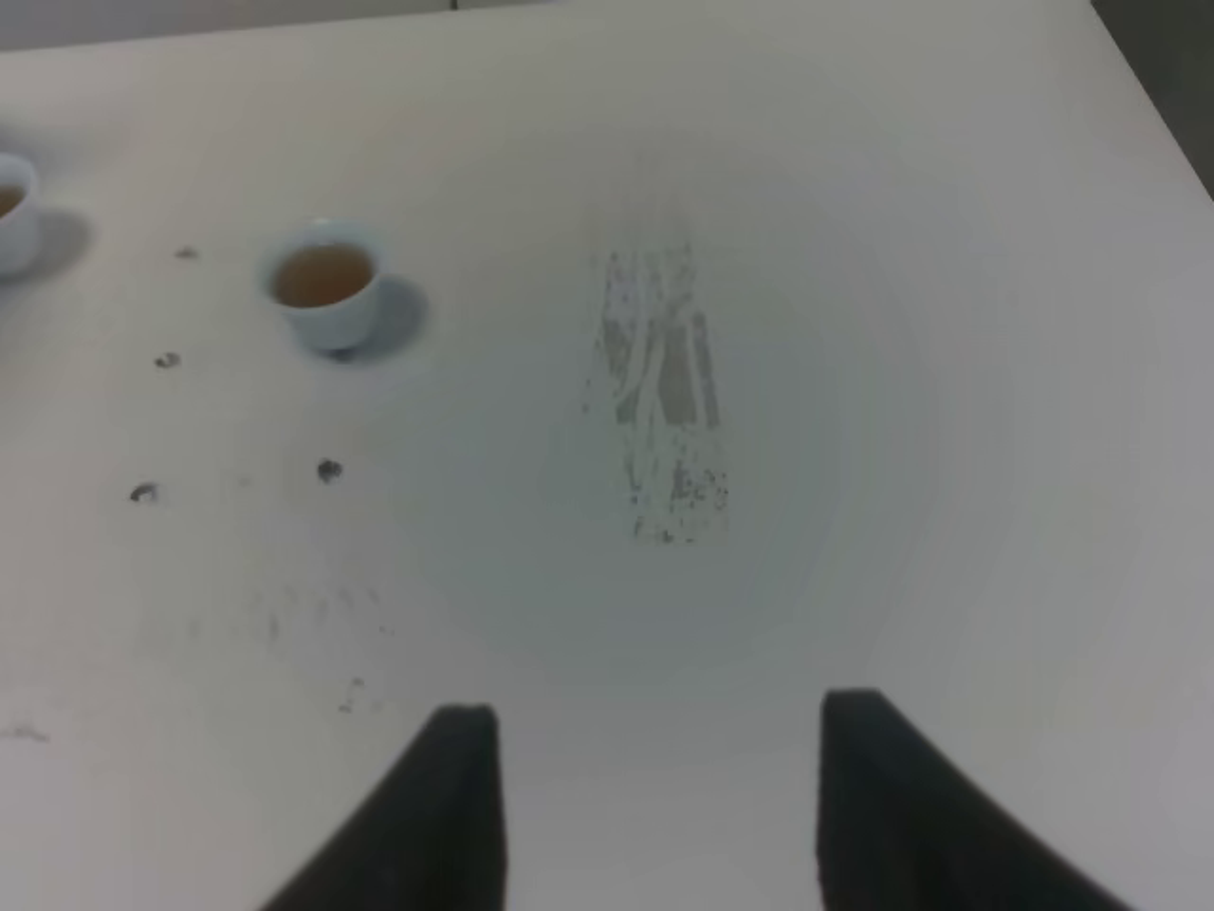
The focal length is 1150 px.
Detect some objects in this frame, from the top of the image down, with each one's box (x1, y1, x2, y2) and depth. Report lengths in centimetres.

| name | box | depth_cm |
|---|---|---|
| white cup | [0, 154, 42, 275] | 54.8 |
| white cup | [260, 218, 383, 353] | 49.6 |

